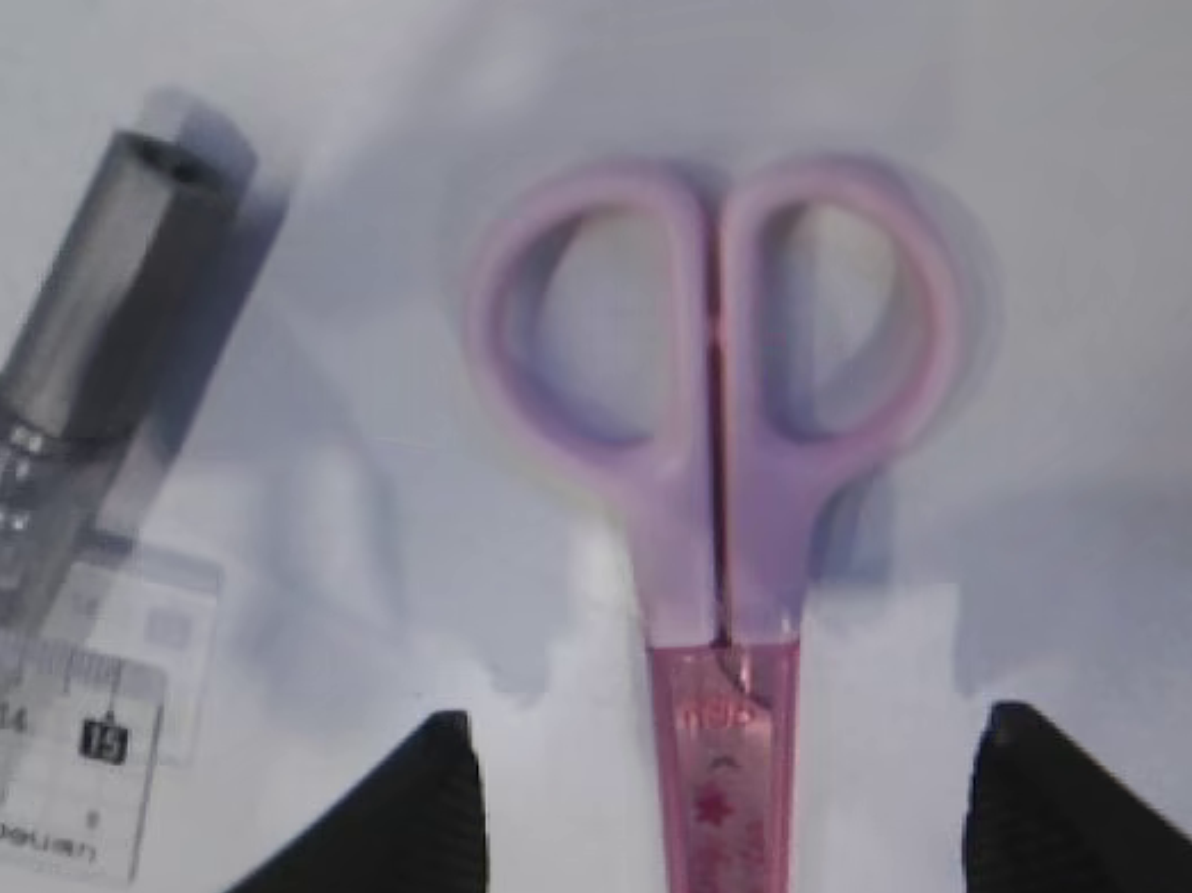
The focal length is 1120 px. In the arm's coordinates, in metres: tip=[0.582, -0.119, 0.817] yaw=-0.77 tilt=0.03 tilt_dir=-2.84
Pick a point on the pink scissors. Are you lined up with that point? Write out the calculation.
Pink scissors: pixel (719, 500)
Where the gripper would land: (721, 665)
Offset right in the image ≈ 0.000 m
Offset up in the image ≈ 0.020 m
Image right, in the arm's axes = (cos(yaw), sin(yaw)) = (cos(-0.77), sin(-0.77)) = (0.718, -0.696)
Image up, in the arm's axes = (-sin(yaw), cos(yaw)) = (0.696, 0.718)
Move = offset right × image right + offset up × image up = 0.000 × (0.718, -0.696) + 0.020 × (0.696, 0.718) = (0.014, 0.014) m
Goal = tip + move = (0.582, -0.119) + (0.014, 0.014) = (0.596, -0.105) m
Length of the move = √(0.014² + 0.014²) = 0.01980 m
Lined up (within 0.02 m)? 0.01980 < 0.02, so yes
